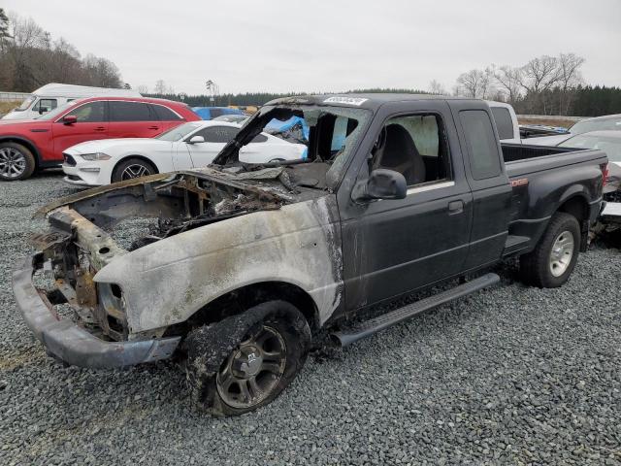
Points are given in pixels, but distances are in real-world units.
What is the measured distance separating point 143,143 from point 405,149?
6.23 meters

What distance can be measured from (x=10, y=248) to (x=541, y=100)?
6439 cm

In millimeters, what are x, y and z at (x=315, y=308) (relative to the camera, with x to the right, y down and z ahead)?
(35, 487, 2965)

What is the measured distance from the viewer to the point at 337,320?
3182mm

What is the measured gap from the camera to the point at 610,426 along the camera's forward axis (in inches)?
108

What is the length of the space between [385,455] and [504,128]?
742 centimetres

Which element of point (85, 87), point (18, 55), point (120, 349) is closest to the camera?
point (120, 349)

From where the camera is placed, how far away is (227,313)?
9.02ft

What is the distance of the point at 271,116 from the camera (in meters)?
4.02

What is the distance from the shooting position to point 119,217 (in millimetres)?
3707

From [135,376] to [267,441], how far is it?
1137 mm

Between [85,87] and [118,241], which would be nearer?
[118,241]

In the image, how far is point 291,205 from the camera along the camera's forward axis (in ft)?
9.21

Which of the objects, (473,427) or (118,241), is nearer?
(473,427)

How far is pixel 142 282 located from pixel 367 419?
1.55 meters

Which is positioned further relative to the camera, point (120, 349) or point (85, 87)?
point (85, 87)

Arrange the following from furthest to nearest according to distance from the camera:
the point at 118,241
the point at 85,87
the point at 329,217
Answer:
1. the point at 85,87
2. the point at 118,241
3. the point at 329,217

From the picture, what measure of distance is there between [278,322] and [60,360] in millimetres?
1262

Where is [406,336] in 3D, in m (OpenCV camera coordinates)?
(0.78, 0.85, 3.76)

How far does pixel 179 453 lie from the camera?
250cm

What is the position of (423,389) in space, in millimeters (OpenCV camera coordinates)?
(758, 1051, 3072)

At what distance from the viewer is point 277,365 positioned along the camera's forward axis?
2.88m

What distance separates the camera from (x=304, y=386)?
3.08 meters
